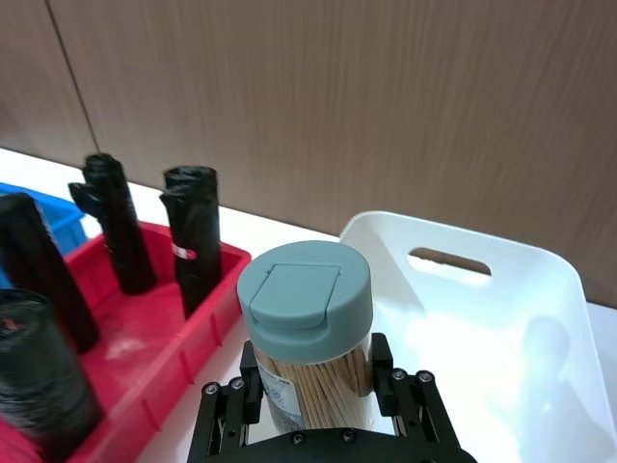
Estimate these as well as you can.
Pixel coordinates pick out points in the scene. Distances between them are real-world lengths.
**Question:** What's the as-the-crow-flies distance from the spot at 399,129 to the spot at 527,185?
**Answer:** approx 5.7 inches

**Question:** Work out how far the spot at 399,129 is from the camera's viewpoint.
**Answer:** Roughly 16.4 inches.

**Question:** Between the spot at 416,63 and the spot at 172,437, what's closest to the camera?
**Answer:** The spot at 172,437 is nearer the lens.

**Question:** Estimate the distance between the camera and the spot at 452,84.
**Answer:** It's roughly 14.6 inches from the lens.

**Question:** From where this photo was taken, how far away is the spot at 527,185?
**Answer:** Maybe 15.4 inches.

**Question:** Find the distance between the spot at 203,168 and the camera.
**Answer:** It's 13.6 inches away.

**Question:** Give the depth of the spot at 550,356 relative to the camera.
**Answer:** Looks like 12.1 inches.

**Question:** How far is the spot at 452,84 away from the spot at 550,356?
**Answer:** Close to 10.3 inches.

